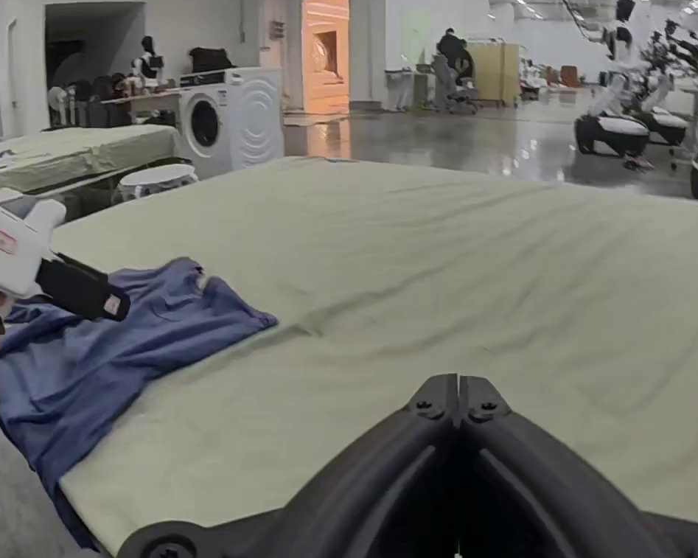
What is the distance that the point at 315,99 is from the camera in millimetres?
7926

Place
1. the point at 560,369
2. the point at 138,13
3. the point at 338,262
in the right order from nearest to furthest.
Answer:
the point at 560,369
the point at 338,262
the point at 138,13

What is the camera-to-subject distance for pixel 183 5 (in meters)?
6.333

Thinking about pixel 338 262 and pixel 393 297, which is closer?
pixel 393 297

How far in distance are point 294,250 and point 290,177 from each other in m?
0.568

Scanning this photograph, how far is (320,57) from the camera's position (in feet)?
25.349

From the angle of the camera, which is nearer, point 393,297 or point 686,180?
point 393,297

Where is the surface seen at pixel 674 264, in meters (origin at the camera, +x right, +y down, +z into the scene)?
(0.511, -0.003, 0.530)

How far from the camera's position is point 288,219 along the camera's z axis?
872 mm

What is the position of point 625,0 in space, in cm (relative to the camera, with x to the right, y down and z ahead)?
(246.1, -255.6, 266.1)

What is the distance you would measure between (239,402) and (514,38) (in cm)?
858.1

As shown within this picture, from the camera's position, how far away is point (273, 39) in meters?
7.468

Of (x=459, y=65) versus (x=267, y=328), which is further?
(x=459, y=65)

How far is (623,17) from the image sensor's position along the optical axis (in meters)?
2.733

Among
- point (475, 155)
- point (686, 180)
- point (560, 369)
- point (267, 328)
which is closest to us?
point (560, 369)

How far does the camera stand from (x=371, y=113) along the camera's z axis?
7288mm

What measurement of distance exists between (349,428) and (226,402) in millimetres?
125

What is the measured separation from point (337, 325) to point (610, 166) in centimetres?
348.2

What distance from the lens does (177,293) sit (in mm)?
586

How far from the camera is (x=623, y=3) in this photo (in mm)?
2682

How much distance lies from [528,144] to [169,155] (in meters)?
3.664

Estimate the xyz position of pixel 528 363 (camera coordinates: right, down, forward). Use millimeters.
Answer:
(180, 92, 403)

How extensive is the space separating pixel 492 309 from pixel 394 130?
5.372 meters
